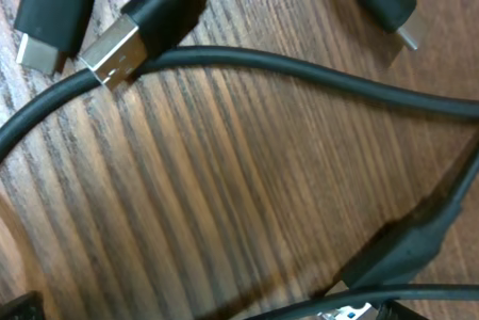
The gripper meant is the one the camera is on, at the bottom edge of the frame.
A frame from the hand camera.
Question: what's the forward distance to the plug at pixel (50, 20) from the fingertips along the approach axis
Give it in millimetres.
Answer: 24

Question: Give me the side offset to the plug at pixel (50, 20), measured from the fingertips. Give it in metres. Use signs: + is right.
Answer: -0.040

